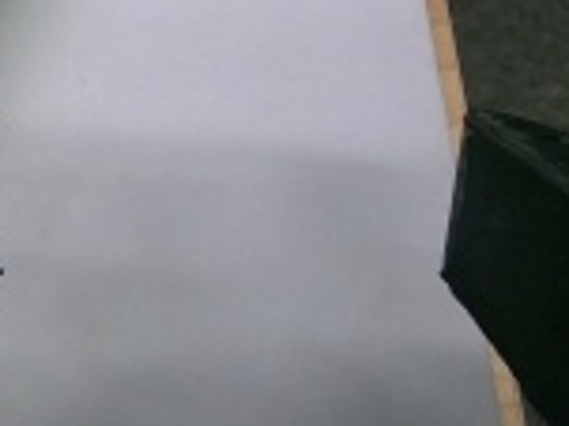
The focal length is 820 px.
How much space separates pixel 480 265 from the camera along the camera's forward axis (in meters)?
0.095

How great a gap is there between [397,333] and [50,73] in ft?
0.246

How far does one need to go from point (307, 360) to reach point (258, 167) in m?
0.034

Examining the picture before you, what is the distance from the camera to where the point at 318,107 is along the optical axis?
149 mm

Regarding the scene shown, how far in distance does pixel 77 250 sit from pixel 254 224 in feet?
0.096

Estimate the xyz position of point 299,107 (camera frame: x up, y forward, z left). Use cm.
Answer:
(1.9, 14.8, -0.2)

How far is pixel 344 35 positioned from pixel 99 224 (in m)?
0.060

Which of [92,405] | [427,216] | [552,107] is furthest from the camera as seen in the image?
[552,107]

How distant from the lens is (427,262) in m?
0.138

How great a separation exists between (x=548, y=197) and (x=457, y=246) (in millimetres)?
17

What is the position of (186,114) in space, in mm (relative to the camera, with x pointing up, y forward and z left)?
(18, 145, 18)

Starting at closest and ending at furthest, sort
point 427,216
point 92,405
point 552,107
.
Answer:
point 92,405, point 427,216, point 552,107

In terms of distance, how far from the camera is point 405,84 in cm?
15.4

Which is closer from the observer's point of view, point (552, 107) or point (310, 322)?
point (310, 322)

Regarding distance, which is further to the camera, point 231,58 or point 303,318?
point 231,58

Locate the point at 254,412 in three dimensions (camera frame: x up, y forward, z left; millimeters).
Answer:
(-29, 124, 5)

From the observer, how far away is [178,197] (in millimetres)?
138

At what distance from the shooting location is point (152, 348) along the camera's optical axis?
0.413ft

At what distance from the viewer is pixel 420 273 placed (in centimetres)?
13.7

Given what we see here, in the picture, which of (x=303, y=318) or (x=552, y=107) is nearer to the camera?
(x=303, y=318)

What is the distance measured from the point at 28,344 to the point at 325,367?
0.148ft

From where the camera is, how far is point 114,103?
144mm

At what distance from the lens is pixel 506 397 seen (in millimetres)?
130
